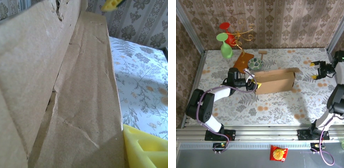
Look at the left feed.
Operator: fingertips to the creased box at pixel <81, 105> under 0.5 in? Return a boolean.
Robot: False
